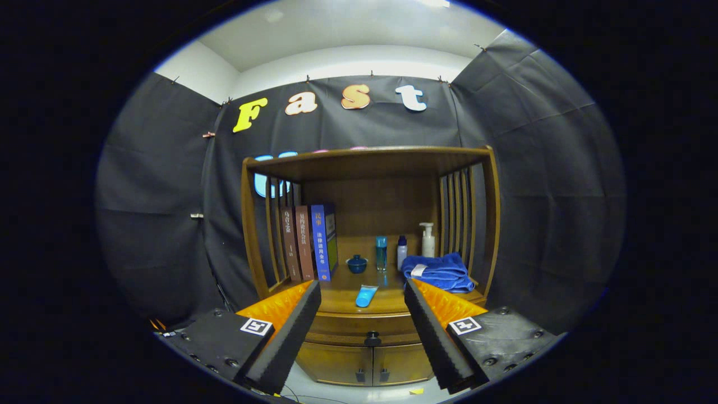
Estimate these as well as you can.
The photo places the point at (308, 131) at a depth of 115.0cm.
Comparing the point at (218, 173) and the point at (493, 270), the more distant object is the point at (218, 173).
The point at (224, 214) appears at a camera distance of 112.3cm.
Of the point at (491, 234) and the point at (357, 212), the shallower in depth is the point at (491, 234).
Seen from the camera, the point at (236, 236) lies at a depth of 112.5cm.
